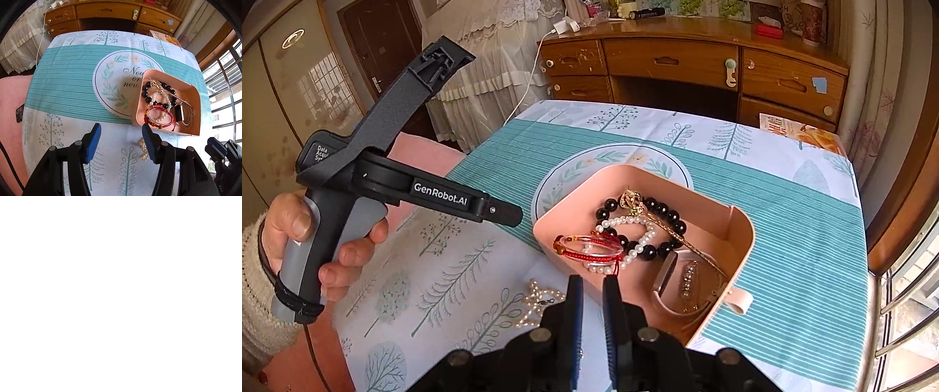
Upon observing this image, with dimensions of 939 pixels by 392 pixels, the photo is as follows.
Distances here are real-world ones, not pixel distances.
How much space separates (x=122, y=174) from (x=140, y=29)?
889 millimetres

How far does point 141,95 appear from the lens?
0.690ft

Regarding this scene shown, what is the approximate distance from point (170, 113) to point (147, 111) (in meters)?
0.051

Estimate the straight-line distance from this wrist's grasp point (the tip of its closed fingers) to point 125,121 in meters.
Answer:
0.067

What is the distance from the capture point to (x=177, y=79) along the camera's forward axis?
19.1cm

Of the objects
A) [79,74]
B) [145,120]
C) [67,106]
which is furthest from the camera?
[79,74]

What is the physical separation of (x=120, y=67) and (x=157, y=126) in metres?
0.169

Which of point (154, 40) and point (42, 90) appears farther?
point (154, 40)

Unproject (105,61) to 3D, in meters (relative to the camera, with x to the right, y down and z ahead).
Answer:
(-0.040, -0.111, 0.234)

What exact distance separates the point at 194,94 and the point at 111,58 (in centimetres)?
25.3

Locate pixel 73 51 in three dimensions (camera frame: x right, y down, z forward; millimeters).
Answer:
(-148, -161, 235)

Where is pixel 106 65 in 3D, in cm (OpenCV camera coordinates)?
(-3.5, -9.6, 23.0)

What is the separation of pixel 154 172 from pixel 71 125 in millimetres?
226

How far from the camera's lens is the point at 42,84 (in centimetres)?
19.6

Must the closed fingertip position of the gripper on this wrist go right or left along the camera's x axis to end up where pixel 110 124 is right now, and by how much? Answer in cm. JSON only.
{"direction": "left", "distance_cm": 2.1}

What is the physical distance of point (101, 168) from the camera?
161 mm

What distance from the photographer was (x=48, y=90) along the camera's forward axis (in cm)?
19.3

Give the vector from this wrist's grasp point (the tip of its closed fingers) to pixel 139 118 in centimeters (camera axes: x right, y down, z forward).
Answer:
(4.2, 0.0, 6.8)

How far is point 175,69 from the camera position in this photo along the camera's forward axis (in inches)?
10.25

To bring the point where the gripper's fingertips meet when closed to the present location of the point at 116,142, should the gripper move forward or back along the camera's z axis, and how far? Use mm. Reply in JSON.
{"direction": "forward", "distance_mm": 51}

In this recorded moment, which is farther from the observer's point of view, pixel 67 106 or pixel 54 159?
pixel 67 106

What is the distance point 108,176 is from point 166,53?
1.361 feet

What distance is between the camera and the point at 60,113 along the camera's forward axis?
184 mm

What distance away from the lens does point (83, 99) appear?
199 mm

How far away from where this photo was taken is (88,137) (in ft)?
0.282

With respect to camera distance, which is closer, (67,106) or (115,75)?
(67,106)

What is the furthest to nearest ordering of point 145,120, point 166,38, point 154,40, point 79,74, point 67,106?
point 166,38, point 154,40, point 79,74, point 67,106, point 145,120
